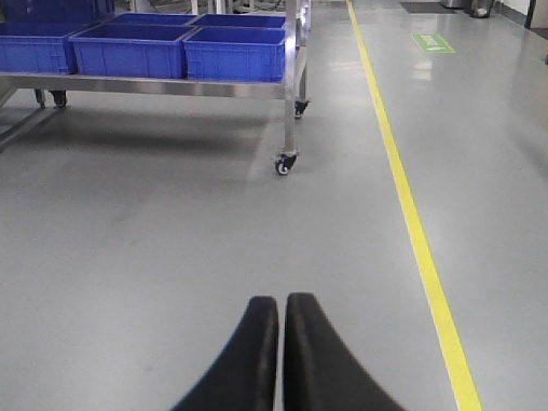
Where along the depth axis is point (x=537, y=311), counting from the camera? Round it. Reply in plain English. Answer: Somewhere near 1.5 meters.
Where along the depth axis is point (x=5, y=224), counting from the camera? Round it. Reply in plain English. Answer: Somewhere near 1.9 meters.
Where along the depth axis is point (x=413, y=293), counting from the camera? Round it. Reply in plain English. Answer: Somewhere near 1.6 meters.
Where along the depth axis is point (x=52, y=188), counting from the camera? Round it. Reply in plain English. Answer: Somewhere near 2.2 meters.
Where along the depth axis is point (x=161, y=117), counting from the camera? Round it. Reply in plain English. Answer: Somewhere near 2.9 meters.
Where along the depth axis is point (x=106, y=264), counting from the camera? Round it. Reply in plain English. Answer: Somewhere near 1.7 meters.
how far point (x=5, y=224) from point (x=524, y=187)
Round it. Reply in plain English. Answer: My estimate is 2.0 meters.
